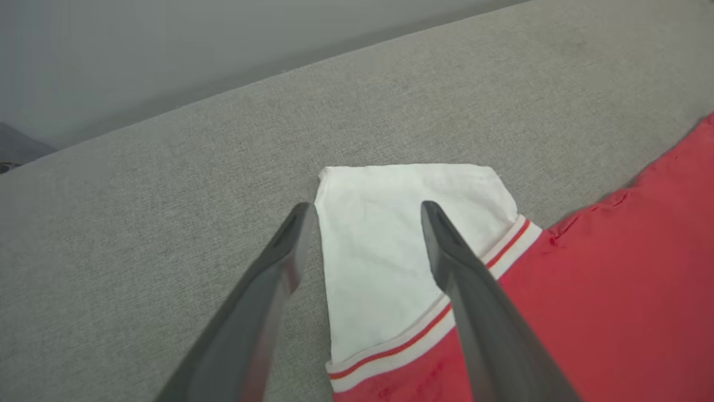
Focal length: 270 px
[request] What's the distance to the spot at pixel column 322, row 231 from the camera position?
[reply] 6.8 in
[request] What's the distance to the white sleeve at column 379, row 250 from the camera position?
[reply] 6.6 in
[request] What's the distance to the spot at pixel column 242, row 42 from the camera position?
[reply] 12.1 in
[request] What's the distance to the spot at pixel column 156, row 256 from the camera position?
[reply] 6.4 in
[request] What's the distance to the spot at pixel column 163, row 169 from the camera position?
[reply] 7.2 in
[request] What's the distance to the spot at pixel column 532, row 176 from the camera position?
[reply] 7.8 in
